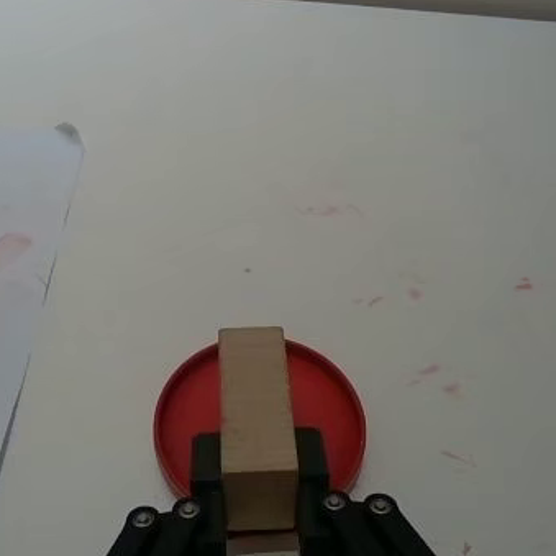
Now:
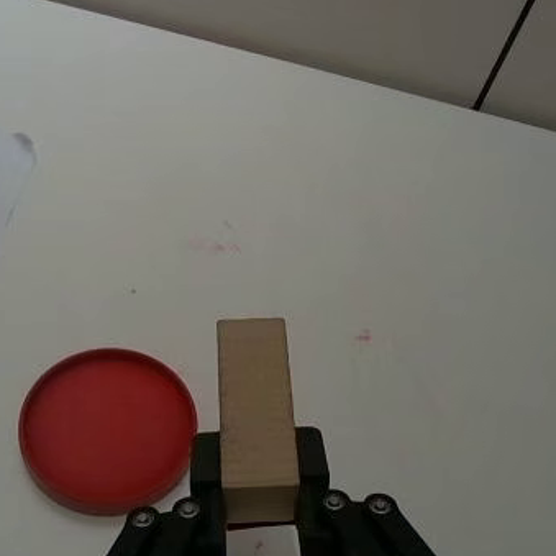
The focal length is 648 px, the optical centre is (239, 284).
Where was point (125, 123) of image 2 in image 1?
[176, 97]
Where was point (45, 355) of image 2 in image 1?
[135, 364]
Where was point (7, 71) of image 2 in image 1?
[37, 63]
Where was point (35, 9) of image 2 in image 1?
out of view
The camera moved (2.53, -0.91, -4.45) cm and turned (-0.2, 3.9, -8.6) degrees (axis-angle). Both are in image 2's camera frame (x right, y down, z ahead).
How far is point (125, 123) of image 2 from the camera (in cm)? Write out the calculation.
Match in image 1: (176, 97)
Lens distortion: small
Corrected for the turn = (176, 97) rotated by (0.2, -3.9, 8.6) degrees = (160, 82)
Disparity in y = 82 - 123 = -41 px
Pixels from centre = 82 - 284 = -202 px
Depth = (focal length * move down - pixels from centre * move ahead) / disparity = (648 * (-0.91) - (-202) * (-4.45)) / (-41) = (-589.68 - 898.9) / (-41) = -1488.58 / (-41) = 36.3 cm
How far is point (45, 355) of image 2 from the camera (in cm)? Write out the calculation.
Match in image 1: (135, 364)
Lens distortion: small
Corrected for the turn = (135, 364) rotated by (0.2, -3.9, 8.6) degrees = (79, 343)
Disparity in x = 79 - 45 = 34 px
Pixels from centre = 79 - 239 = -160 px
Depth = (focal length * move right - pixels from centre * move ahead) / disparity = (648 * 2.53 - (-160) * (-4.45)) / 34 = (1639.44 - 712) / 34 = 927.44 / 34 = 27.3 cm
